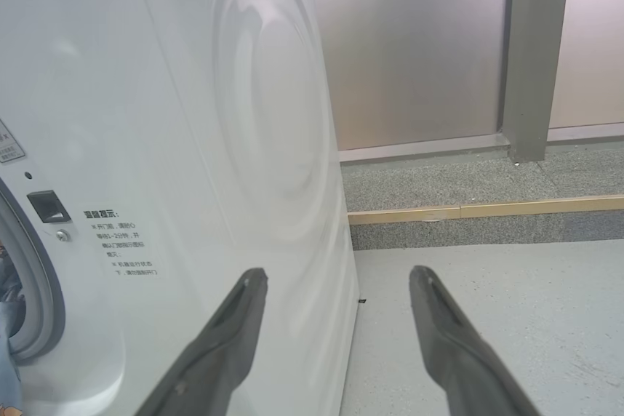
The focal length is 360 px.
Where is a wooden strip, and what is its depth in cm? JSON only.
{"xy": [513, 209], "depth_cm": 85.1}
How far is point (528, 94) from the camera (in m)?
0.921
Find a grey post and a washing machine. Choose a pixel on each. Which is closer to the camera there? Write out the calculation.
Grey post: pixel (535, 2), depth ≈ 81.7 cm
Washing machine: pixel (102, 104), depth ≈ 16.7 cm
Comparison: 16.7 < 81.7
Closer: washing machine
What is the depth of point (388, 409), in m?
0.572
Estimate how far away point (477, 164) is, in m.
1.046
